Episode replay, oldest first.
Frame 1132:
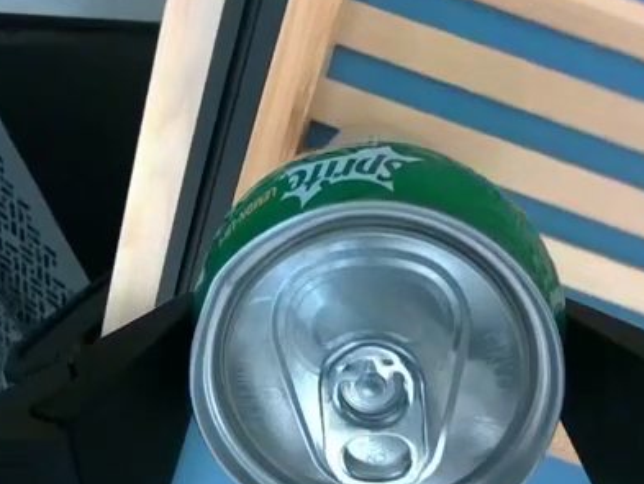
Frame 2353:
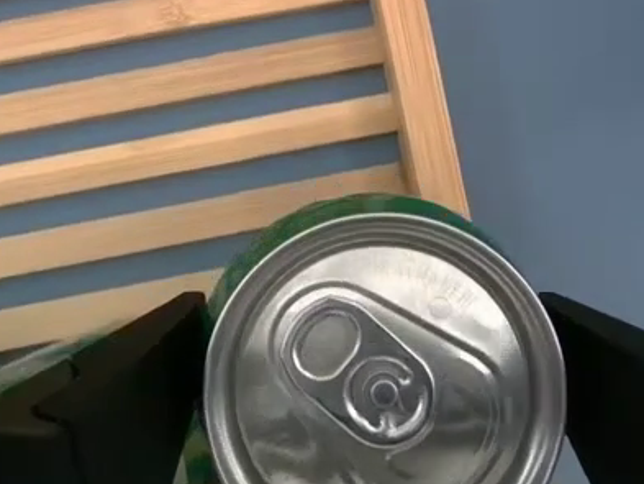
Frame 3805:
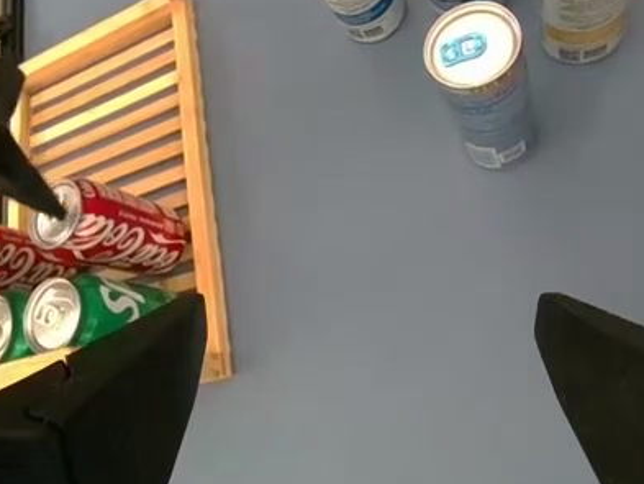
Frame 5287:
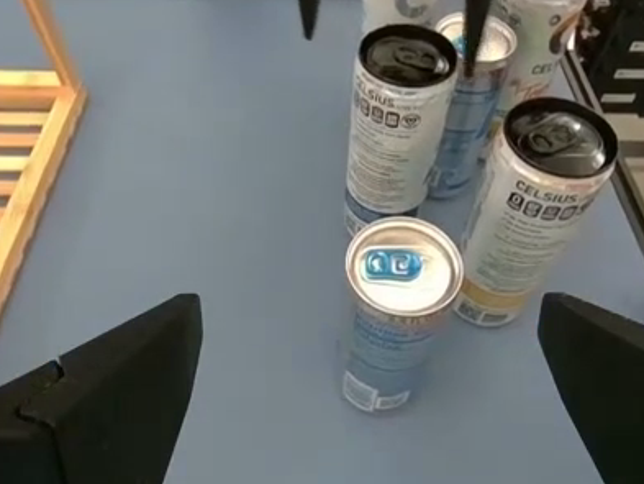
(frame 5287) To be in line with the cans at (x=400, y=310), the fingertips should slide 0.9 in right.
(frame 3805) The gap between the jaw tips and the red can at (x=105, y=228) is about 13.0 in.
